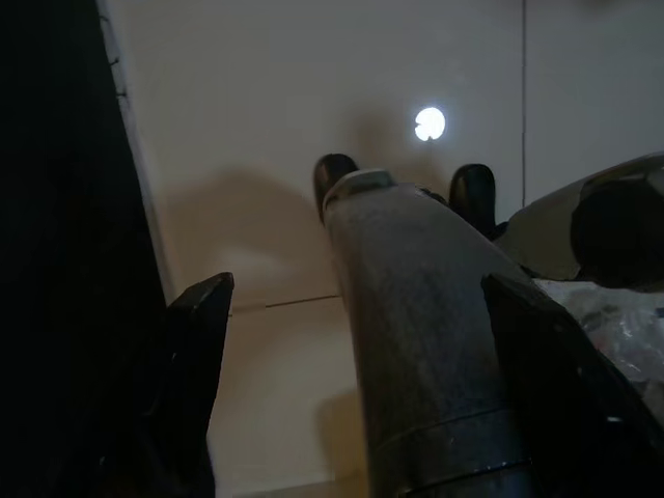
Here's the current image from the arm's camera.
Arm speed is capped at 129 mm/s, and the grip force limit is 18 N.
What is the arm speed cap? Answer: 129 mm/s
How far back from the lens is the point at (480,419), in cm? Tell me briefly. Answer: The camera is separated from the point at (480,419) by 9.3 centimeters.
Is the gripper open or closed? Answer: The gripper is open, with its two fingers well apart.
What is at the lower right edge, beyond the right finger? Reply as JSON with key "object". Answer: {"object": "crumpled clear plastic"}
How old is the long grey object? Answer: I can't tell its age from a photo.
